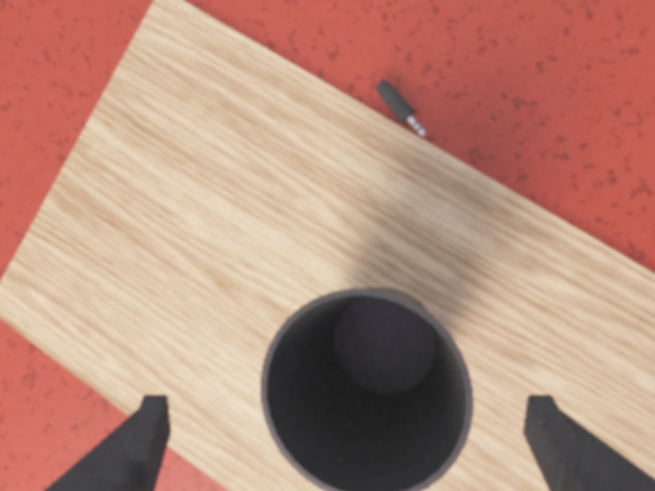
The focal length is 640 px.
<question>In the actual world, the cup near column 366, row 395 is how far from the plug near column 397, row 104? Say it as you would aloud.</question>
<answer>Seventeen centimetres</answer>
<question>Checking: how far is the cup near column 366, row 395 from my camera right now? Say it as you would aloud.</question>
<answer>Thirty-seven centimetres</answer>
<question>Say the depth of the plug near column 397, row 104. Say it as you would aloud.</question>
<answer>Thirty-six centimetres</answer>
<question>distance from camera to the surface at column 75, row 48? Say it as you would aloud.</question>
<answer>Forty centimetres</answer>
